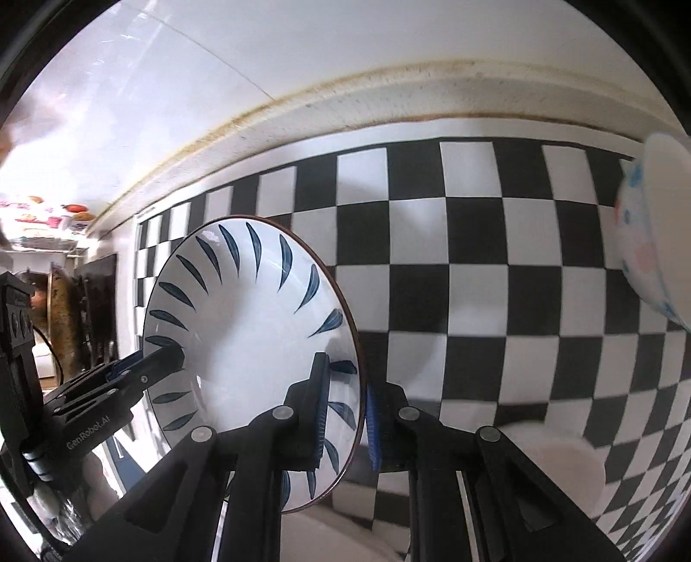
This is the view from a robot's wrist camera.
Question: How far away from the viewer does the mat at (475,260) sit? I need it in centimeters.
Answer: About 15.4 centimeters.

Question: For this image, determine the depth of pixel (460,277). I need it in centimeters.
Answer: About 15.8 centimeters.

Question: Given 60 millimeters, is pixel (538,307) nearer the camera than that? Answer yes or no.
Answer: No.

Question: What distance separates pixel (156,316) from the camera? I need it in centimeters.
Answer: About 15.6 centimeters.

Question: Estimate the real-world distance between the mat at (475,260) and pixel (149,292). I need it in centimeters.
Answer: About 39.9 centimeters.

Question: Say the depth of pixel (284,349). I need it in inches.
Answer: About 5.6 inches.

